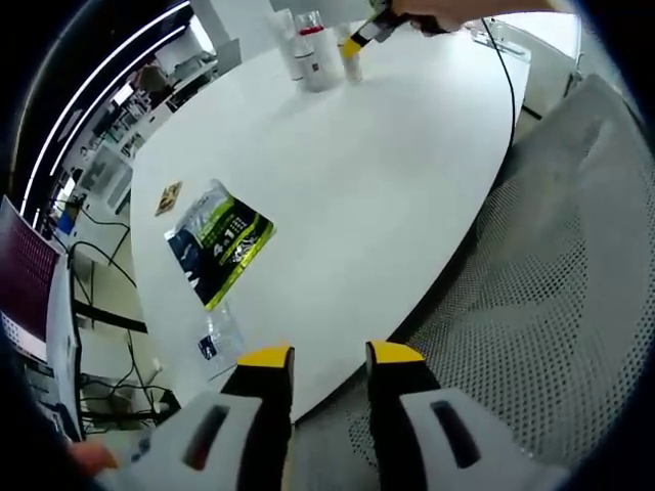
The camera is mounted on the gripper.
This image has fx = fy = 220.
(1) how far is the point at <389, 202> from the small snack wrapper at pixel <169, 197> in real life
[centimeters]
Solution: 37.1 cm.
(2) Say the depth of the point at <469, 313>. [centimeters]
Solution: 14.2 cm.
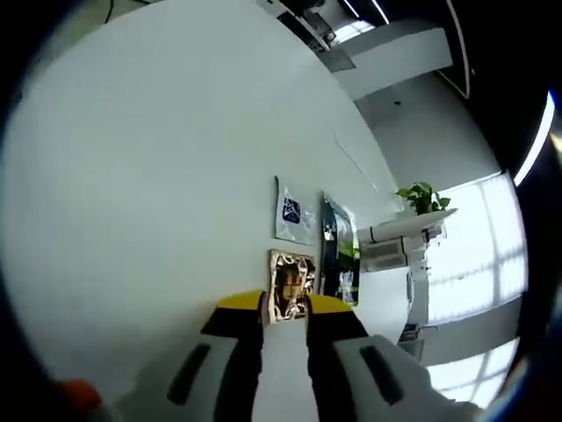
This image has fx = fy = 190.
(3) how far is the dark green sachet at pixel <339, 251> from the point at <413, 126> in real life
[centimeters]
Solution: 308.4 cm.
(4) Say the depth of the blue-and-white sachet at pixel <291, 211>. [centimeters]
Solution: 18.3 cm.
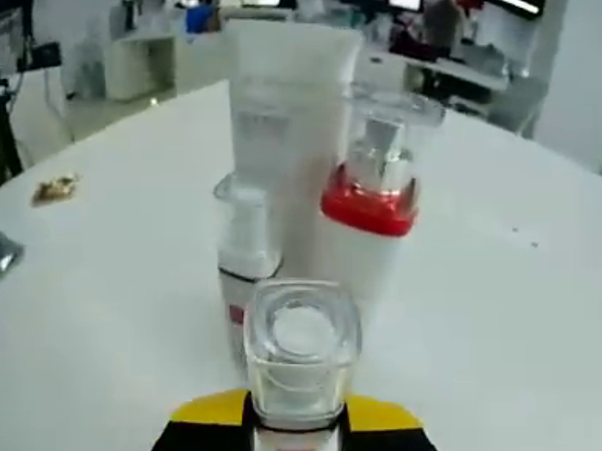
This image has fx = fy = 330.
(5) how far is the tall white tube at pixel <287, 104> from the red-collared pump bottle at pixel <362, 236> in real life
[centimeters]
Solution: 6.1 cm.
(6) Say the depth of the white table at pixel <559, 321>. [centimeters]
Solution: 23.9 cm.
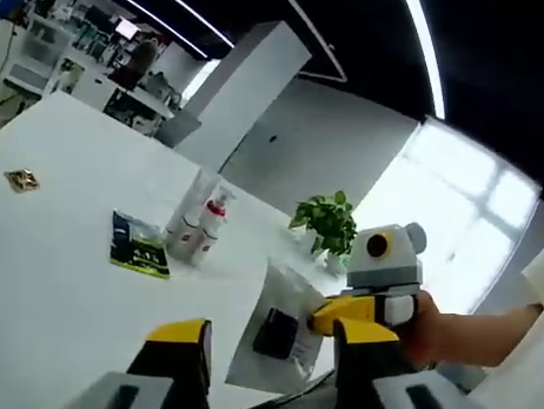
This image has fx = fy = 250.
(7) how far is the green packet at pixel <139, 245> from the potted plant at pixel <326, 221> in real life
[centimeters]
Solution: 93.2 cm.
(8) Say the depth of the potted plant at pixel <326, 221>. [centimeters]
Solution: 118.9 cm.
